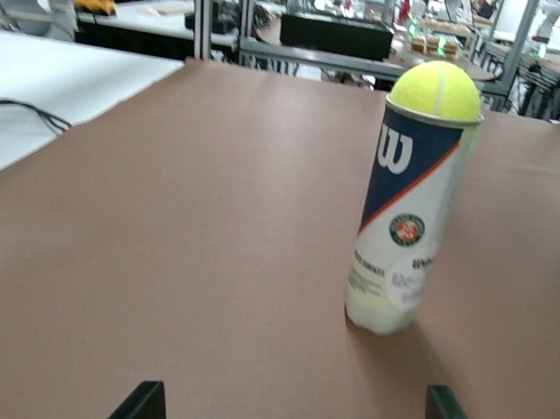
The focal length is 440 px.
Would the can at 424,151 be right of centre in a horizontally flipped copy of this image?
Answer:
no
If you rotated this photo by 180 degrees, would the can at 424,151 be the higher of the two, compared with the tennis ball at 433,88?
Answer:
yes
